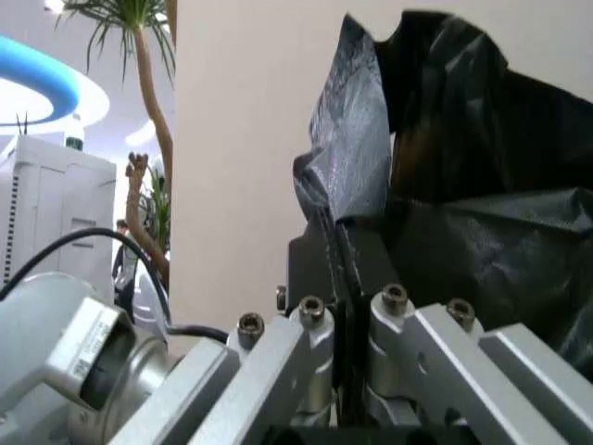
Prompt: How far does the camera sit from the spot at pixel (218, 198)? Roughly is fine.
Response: 56cm

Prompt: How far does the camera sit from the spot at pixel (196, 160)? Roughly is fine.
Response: 60cm

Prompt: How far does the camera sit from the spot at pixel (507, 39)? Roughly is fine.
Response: 31cm

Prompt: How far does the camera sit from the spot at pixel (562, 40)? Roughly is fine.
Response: 28cm

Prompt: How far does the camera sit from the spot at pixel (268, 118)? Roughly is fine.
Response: 50cm

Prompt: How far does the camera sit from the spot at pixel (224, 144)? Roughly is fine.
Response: 56cm

